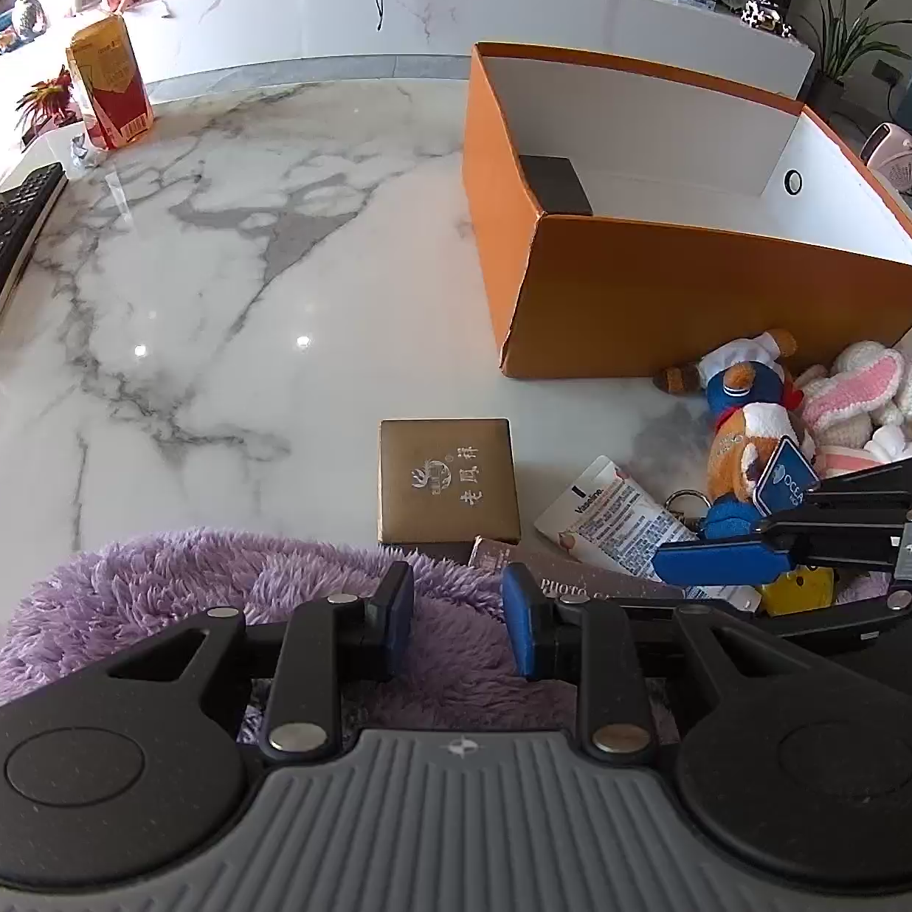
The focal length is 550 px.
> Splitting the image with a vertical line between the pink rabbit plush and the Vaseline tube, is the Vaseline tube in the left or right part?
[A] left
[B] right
[A]
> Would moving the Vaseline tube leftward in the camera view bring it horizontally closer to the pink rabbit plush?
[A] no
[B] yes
[A]
